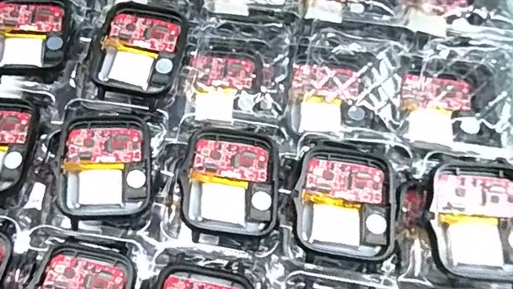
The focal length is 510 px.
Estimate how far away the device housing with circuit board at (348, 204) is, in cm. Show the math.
Endpoints: (333, 149), (334, 256)
Real span ≈ 4.2 cm
Apparent span = sqrt((334 - 333)^2 + (256 - 149)^2) = 107 px
Distance from the camera = focal length * real span / apparent span = 510 * 4.2 / 107 = 20.0 cm
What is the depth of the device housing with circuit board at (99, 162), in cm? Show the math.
Endpoints: (104, 115), (104, 219)
Real span ≈ 4.2 cm
Apparent span = 219 - 115 = 104 px
Distance from the camera = focal length * real span / apparent span = 510 * 4.2 / 104 = 20.6 cm
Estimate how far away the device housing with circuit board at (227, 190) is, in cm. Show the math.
Endpoints: (228, 133), (228, 234)
Real span ≈ 4.0 cm
Apparent span = 234 - 133 = 101 px
Distance from the camera = focal length * real span / apparent span = 510 * 4.0 / 101 = 20.2 cm
